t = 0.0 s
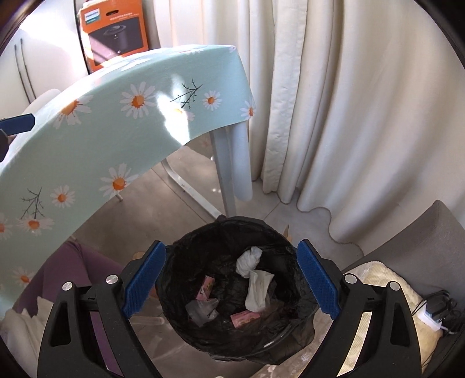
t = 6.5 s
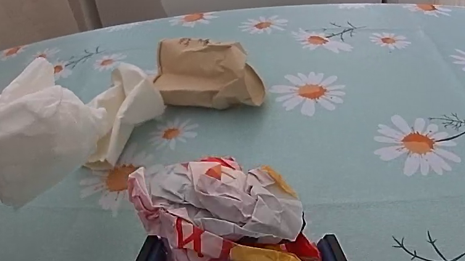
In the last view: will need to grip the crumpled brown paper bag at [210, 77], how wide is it About 5.0 centimetres, judging by the image.
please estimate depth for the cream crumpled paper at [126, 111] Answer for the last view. It's 25.4 centimetres away.
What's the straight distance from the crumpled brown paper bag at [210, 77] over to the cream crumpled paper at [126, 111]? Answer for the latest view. My estimate is 6.7 centimetres.
